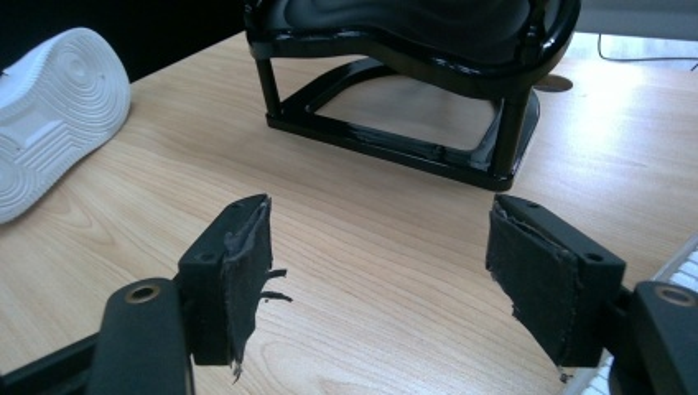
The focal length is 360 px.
The real-world distance between the surface at (74, 270) and the surface at (211, 116) is approximately 23.2 centimetres.
The real-world distance between the surface at (279, 160) and the surface at (349, 97) is approximately 13.6 centimetres.
The real-world distance between the surface at (290, 158) and the surface at (665, 60) is approximately 215.9 centimetres.
Of the surface at (639, 125) and the surface at (74, 270), the one in front from the camera's view is the surface at (74, 270).
Seen from the camera, the surface at (349, 97) lies at a depth of 43.7 centimetres.
Between the surface at (290, 158) and the surface at (665, 60), the more distant from the lens is the surface at (665, 60).
The surface at (211, 116) sits deeper in the scene than the surface at (279, 160), by 8.1 centimetres.
